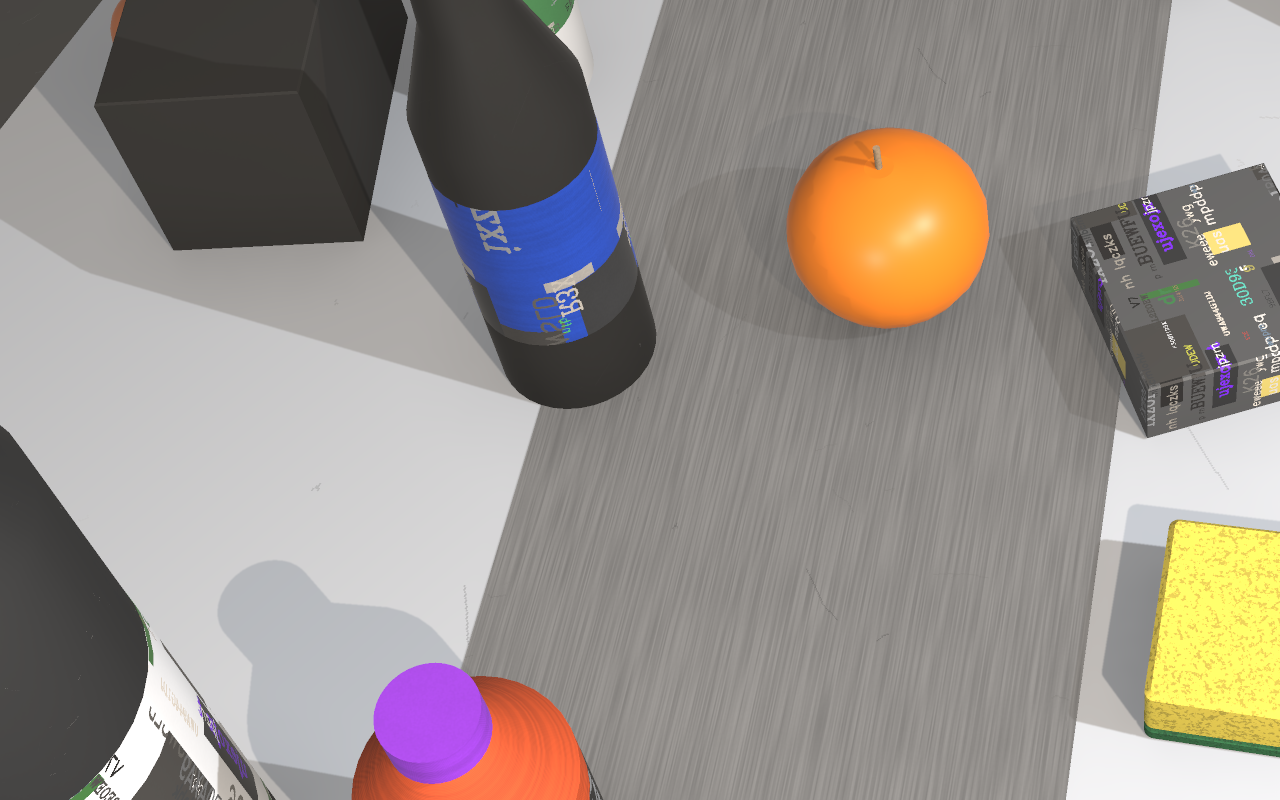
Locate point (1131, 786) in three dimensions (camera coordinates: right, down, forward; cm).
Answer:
(15.5, 12.2, 69.7)

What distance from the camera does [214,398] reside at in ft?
2.806

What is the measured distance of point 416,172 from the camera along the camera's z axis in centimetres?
90.5

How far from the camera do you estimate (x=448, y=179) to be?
0.725 m

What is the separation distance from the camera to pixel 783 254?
0.846 m

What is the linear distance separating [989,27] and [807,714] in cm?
31.4

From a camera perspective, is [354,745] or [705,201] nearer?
[354,745]

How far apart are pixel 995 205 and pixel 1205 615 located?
0.681 feet

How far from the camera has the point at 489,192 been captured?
72.2 centimetres

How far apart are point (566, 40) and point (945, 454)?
0.239 meters

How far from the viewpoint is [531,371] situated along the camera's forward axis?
2.647ft

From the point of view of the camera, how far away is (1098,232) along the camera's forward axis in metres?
0.787

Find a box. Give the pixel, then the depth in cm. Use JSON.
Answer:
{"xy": [253, 115], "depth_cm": 83.0}

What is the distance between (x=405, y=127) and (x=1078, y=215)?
28.9 centimetres

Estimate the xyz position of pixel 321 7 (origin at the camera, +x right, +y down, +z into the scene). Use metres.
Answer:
(-0.122, -0.150, 0.847)

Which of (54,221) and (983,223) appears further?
(54,221)

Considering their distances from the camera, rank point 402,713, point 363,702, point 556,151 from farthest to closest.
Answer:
point 363,702 > point 556,151 > point 402,713

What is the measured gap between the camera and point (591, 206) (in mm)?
747
